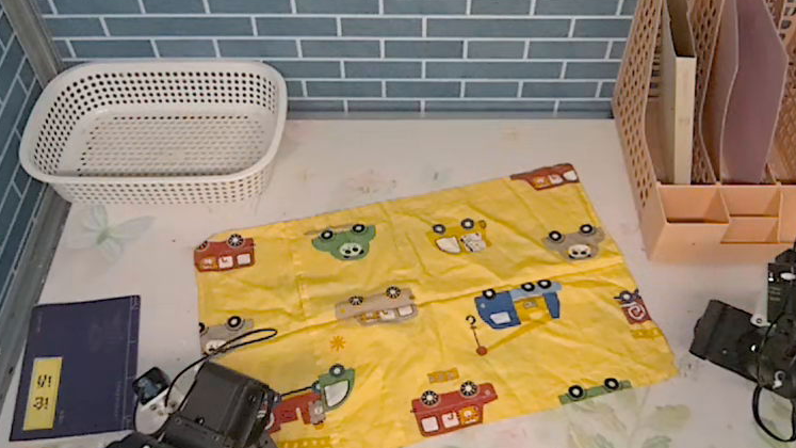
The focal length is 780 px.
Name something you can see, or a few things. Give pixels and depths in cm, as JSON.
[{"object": "dark blue book", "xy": [74, 380], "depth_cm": 93.9}]
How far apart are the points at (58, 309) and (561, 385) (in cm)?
64.6
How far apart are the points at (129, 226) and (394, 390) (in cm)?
44.9
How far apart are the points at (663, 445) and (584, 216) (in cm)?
33.4
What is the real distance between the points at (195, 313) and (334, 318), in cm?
18.0
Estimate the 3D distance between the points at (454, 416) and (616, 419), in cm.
19.0
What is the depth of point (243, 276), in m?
1.05
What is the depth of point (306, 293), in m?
1.01
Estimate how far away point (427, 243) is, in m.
1.08
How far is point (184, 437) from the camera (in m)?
0.66
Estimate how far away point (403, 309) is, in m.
1.00
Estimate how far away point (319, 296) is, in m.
1.01
